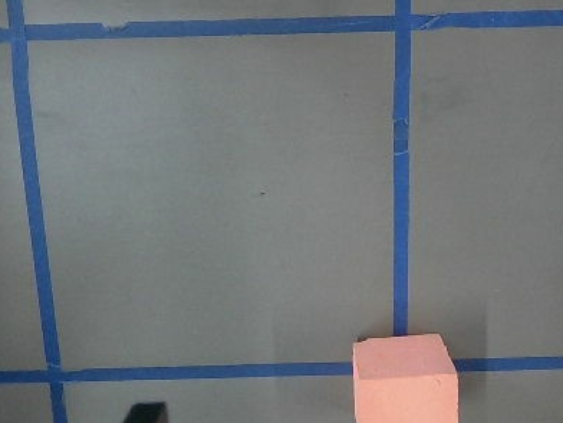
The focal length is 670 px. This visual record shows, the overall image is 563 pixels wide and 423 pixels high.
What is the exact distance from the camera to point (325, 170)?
0.440m

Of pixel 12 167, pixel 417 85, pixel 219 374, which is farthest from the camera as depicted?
pixel 219 374

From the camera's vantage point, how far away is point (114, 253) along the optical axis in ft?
1.517

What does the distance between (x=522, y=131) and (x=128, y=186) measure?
26.2 cm

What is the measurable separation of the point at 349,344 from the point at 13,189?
0.251 metres

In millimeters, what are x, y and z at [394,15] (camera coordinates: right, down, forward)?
(71, -123, 411)

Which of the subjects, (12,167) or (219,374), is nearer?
(12,167)

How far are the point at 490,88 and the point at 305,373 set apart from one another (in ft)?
0.767

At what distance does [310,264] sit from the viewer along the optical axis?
0.458m

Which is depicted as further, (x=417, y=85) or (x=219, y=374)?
(x=219, y=374)

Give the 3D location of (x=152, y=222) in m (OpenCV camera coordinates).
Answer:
(-0.086, 0.007, 0.455)

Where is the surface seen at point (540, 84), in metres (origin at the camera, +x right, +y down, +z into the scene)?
(0.167, -0.082, 0.418)

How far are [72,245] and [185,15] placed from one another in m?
0.172

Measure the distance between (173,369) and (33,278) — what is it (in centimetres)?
11.4

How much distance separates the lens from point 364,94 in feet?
1.395

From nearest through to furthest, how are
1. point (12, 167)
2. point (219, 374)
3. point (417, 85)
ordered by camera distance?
1. point (417, 85)
2. point (12, 167)
3. point (219, 374)

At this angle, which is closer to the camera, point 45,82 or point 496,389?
point 45,82

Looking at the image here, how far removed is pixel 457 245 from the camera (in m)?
0.450

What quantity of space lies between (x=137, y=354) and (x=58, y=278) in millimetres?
76

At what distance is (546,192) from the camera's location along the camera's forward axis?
1.433 ft

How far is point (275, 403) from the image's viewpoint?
1.599 feet

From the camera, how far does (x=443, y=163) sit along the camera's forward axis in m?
0.435

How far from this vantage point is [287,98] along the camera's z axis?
0.428 meters
